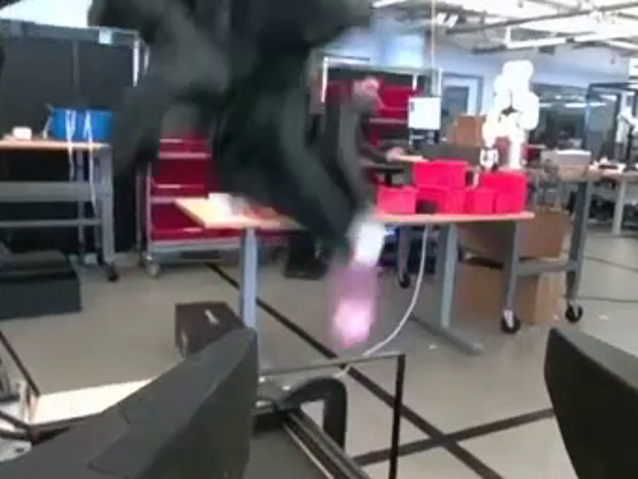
Prompt: From the camera, how far is the spot at column 121, row 363?
Options: 3.0 meters | 6.1 meters
Response: 3.0 meters

Prompt: Check whether the distance from the camera to the spot at column 526, row 2 is below 3.2 meters.
Options: Yes | No
Response: No

Prompt: Out of the spot at column 612, row 74 and the spot at column 528, row 66, which is closer in?
Options: the spot at column 612, row 74 | the spot at column 528, row 66
Response: the spot at column 528, row 66

Prompt: What's farther from the viewpoint: the spot at column 575, row 179 or the spot at column 190, row 186?
Options: the spot at column 190, row 186 | the spot at column 575, row 179
Response: the spot at column 190, row 186

